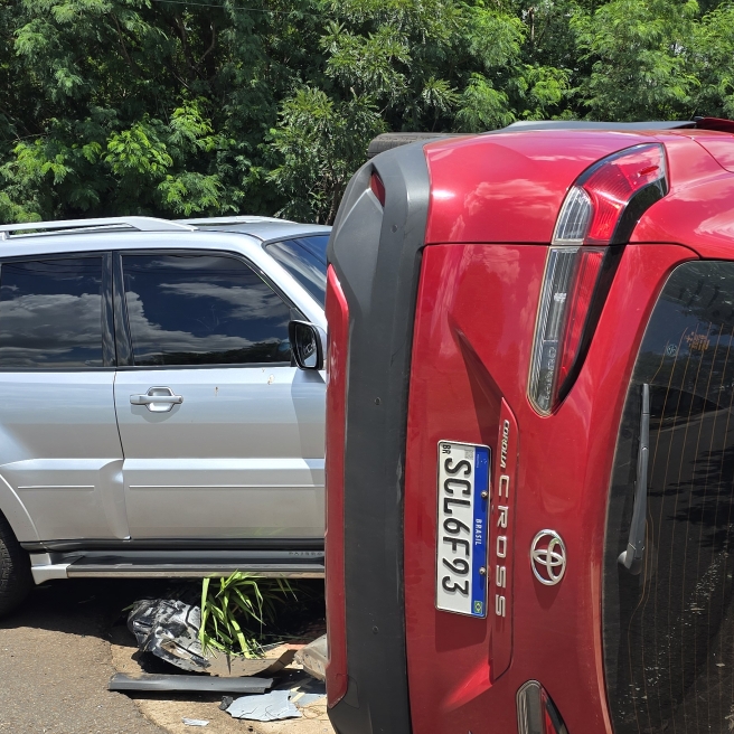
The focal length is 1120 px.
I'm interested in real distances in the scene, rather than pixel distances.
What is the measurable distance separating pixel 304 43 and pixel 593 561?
1385cm

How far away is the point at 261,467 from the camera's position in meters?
5.35

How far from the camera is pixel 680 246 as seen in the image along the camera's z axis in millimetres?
2917

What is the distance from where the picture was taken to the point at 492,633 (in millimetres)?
3085

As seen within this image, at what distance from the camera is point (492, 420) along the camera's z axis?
3052mm

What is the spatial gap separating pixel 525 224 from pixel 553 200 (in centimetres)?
10

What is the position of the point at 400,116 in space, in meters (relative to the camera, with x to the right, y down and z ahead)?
(0.44, -3.23, 14.78)

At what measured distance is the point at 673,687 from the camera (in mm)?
2923

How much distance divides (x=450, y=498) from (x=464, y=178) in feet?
2.96

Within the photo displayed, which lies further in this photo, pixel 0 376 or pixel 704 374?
pixel 0 376

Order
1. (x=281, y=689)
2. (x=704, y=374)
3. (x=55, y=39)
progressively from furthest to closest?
1. (x=55, y=39)
2. (x=281, y=689)
3. (x=704, y=374)

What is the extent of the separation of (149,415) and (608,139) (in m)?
2.98

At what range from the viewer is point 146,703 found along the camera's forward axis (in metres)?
5.15

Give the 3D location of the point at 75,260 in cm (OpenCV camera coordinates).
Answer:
(-148, -54, 589)

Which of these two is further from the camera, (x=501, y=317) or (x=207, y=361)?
(x=207, y=361)

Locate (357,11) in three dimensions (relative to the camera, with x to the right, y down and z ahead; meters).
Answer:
(-0.10, -4.45, 14.45)

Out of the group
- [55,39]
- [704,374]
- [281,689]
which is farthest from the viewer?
[55,39]

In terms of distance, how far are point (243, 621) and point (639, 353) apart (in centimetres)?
331

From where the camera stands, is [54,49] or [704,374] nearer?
[704,374]

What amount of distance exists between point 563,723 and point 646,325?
3.60 ft

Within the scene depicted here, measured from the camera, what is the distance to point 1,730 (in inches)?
191

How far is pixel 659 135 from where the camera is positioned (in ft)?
11.4

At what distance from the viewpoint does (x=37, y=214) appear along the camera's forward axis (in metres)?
14.4
